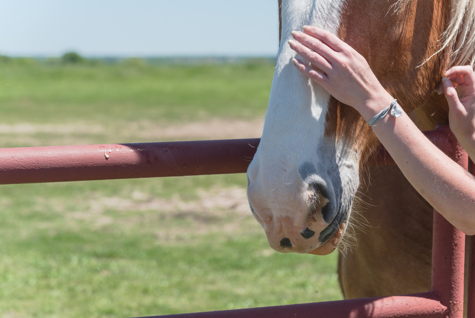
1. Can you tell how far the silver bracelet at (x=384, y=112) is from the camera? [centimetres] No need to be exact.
108
